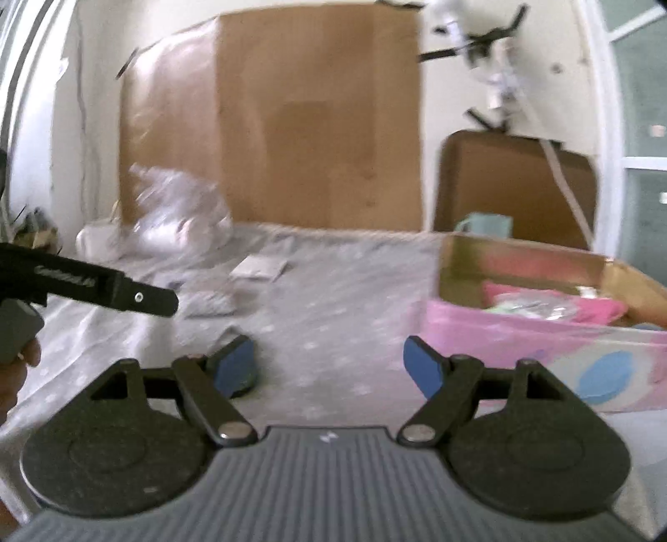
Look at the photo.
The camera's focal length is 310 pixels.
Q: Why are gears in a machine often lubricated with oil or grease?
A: Lubrication reduces friction and wear between the gear teeth.
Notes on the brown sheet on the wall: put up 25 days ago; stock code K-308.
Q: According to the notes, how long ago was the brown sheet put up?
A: 25 days ago
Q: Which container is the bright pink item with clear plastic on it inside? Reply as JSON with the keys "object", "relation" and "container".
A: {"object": "bright pink item", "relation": "in", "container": "open pink box"}
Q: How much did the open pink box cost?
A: Can't tell from the photo.
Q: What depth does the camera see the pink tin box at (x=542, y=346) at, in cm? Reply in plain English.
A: 15.4 centimeters, roughly.
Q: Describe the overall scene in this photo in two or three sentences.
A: A black and grey gripper with two jaws reaches over a surface covered in a greyish patterned cloth. An open pink box with things inside is on the right, and clear plastic wrapping and a few small items are further back on the left. Behind them, a large sheet of brown material covers part of a pale wall, and part of a hand and another black device show at the left edge.
